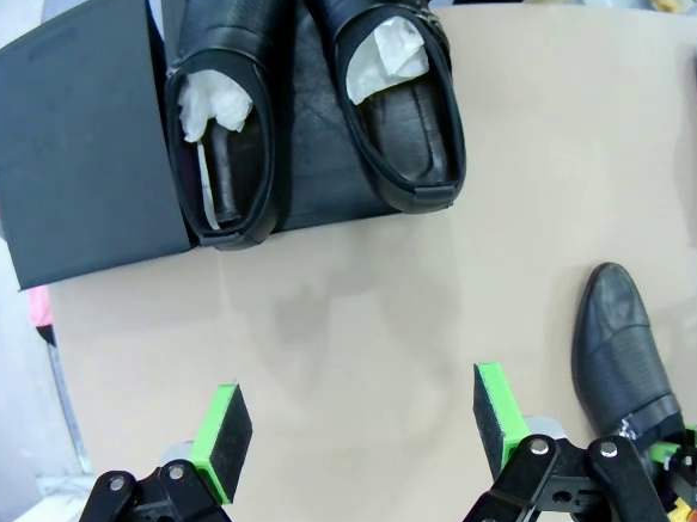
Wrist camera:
Pixel (135, 453) vs the stand at (78, 148): is the first one farther from the camera? Yes or no?
Yes.

Range to pixel (488, 317)? Answer in a sentence.
The camera is 40.2 cm from pixel (488, 317).

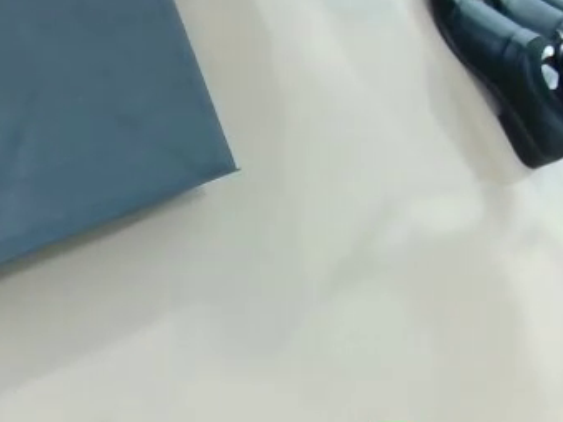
The shoes at (519, 43) vs the stand at (12, 60): is the first one farther from the camera? Yes or no?
Yes.

Range to pixel (47, 201)? Answer in a sentence.
The camera is 33.2 cm from pixel (47, 201).

